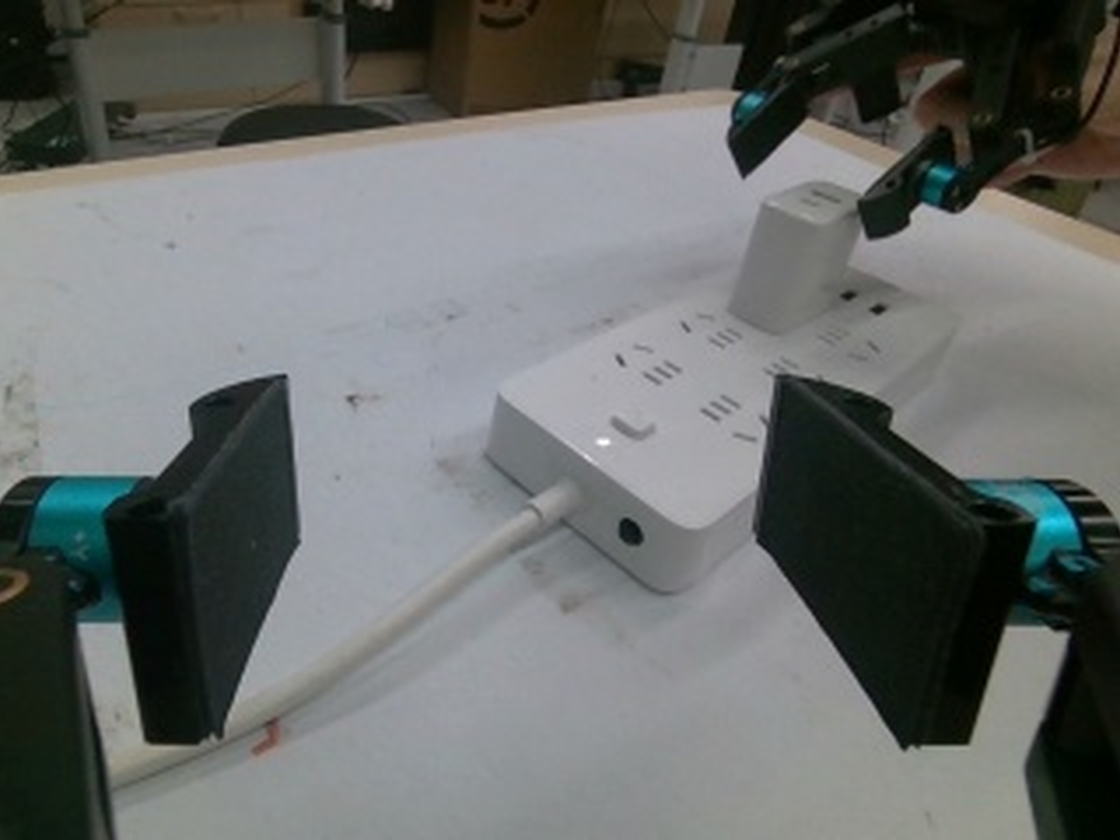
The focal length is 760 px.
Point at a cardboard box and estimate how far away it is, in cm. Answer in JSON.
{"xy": [509, 43], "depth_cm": 255.5}
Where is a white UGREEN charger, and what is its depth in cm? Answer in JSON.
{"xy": [635, 418], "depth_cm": 25.1}
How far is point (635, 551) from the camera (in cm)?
23.4
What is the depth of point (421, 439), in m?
0.28
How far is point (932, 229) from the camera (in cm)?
49.2
